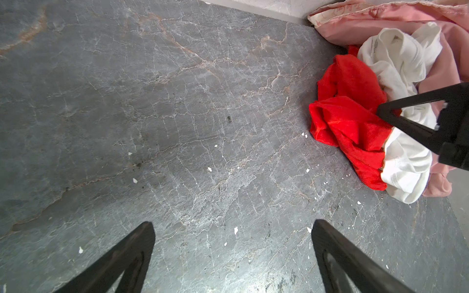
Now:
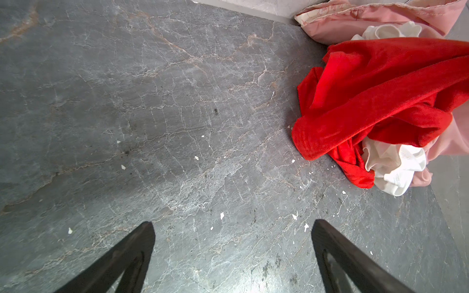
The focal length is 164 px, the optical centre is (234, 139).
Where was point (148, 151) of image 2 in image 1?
[160, 163]
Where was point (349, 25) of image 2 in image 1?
[368, 25]
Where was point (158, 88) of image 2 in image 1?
[170, 95]
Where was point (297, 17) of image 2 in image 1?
[310, 18]
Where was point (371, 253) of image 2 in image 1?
[386, 266]
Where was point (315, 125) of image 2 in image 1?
moved
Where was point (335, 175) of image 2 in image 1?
[350, 184]
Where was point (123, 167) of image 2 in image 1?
[135, 180]
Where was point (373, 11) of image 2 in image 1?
[395, 9]
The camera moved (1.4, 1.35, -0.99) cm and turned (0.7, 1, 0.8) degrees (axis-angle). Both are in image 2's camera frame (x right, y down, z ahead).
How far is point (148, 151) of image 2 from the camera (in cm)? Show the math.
Match in image 1: (160, 163)
Lens distortion: small
Corrected for the turn = (160, 163) rotated by (-0.7, -1, -0.8) degrees = (157, 166)
Shift in y = 166 − 151 = 15 px
Pixels from centre = 166 − 139 = 27 px
Depth = (focal length × move down − pixels from centre × move ahead) ÷ shift = (164 × 1.35 − 27 × (-0.99)) ÷ 15 = (221.4 − (-26.73)) ÷ 15 = 248.13 ÷ 15 = 16.5 cm
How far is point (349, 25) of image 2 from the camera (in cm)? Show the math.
Match in image 1: (368, 25)
Lens distortion: small, but non-square pixels can throw off triangulation
Estimated depth ≈ 33.1 cm
